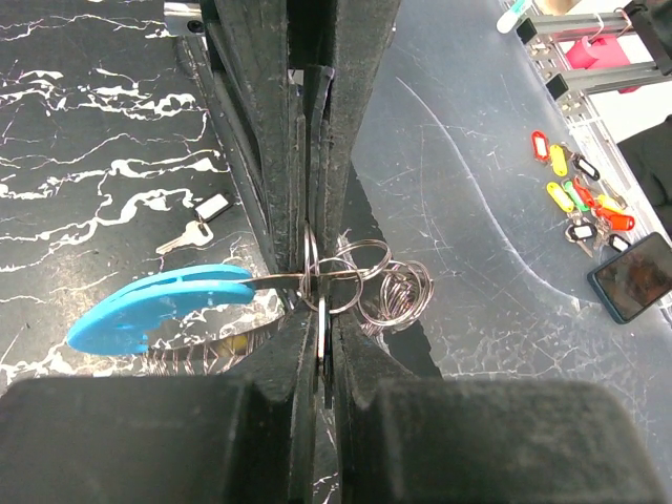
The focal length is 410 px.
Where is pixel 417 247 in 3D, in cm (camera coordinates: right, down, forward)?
(10.2, -0.9, 47.2)

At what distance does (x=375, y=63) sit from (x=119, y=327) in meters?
0.12

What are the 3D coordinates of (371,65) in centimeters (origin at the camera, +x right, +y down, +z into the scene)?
(1.0, -4.6, 9.9)

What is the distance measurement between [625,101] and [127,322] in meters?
0.92

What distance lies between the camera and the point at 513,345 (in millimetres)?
475

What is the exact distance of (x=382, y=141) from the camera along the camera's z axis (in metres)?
0.51

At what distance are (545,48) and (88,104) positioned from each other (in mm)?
681

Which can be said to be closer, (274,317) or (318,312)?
(318,312)

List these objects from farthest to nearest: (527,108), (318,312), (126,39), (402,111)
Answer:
(527,108) → (402,111) → (126,39) → (318,312)

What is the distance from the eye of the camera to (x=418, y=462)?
0.03 meters

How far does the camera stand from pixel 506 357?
46.6cm

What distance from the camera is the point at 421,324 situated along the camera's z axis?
0.44 m

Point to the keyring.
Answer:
[333,275]

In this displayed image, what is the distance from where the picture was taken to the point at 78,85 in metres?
0.40

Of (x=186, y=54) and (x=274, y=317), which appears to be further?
(x=186, y=54)

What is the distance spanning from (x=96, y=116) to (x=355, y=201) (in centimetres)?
27.7

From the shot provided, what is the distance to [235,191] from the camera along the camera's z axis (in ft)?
1.39

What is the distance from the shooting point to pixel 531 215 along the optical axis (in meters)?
0.55
